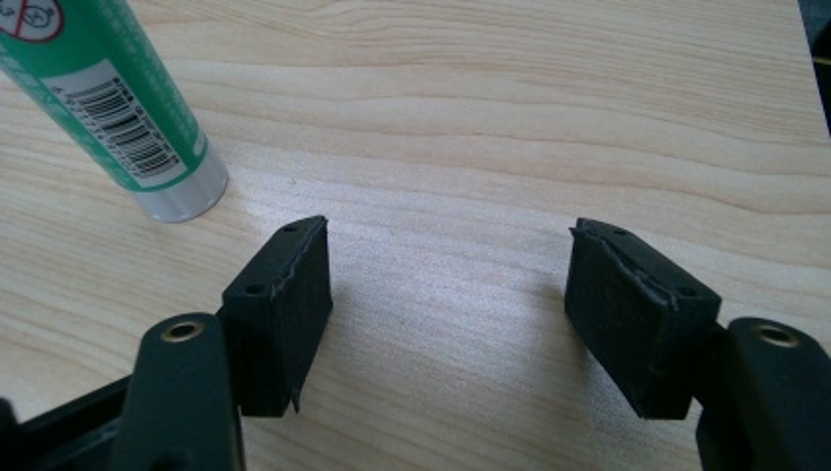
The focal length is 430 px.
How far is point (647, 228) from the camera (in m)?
0.118
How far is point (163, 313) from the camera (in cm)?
10.6
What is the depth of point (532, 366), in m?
0.100
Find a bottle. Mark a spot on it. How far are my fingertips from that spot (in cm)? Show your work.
Where the fingertips would meet: at (448, 260), depth ≈ 11.2 cm
Bottle: at (79, 57), depth ≈ 7.6 cm
Forward = object depth − fingertip depth = 7.6 − 11.2 = -3.6 cm
Right of the fingertips ≈ -6.9 cm
Down from the fingertips ≈ -3.8 cm
Distance = √(forward² + right² + down²) = √((-3.6)² + (-6.9)² + (-3.8)²) = 8.7 cm
